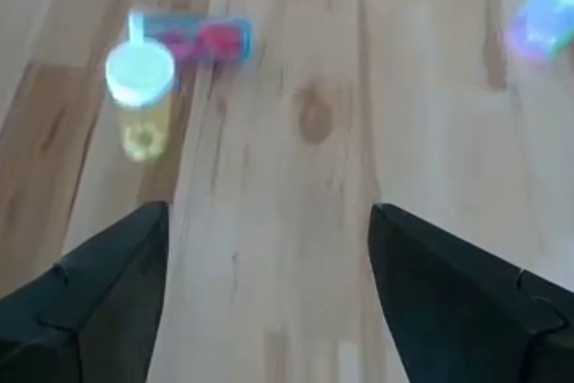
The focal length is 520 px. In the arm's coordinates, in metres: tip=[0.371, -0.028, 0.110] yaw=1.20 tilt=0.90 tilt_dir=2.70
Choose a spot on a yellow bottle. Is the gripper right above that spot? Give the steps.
Yellow bottle: pixel (140, 61)
Going straight down, the gripper lands at: (228, 341)
Offset right in the image ≈ -0.041 m
Offset up in the image ≈ 0.091 m
Image right, in the arm's axes = (cos(yaw), sin(yaw)) = (cos(1.20), sin(1.20)) = (0.362, 0.932)
Image up, in the arm's axes = (-sin(yaw), cos(yaw)) = (-0.932, 0.362)
Move = offset right * image right + offset up * image up = -0.041 * (0.362, 0.932) + 0.091 * (-0.932, 0.362) = (-0.100, -0.005) m
Target = tip + move = (0.371, -0.028) + (-0.100, -0.005) = (0.271, -0.033) m
Length of the move = sqrt((-0.100)^2 + (-0.005)^2) = 0.100 m
Lined up (within 0.02 m)? 0.100 >= 0.02, so no
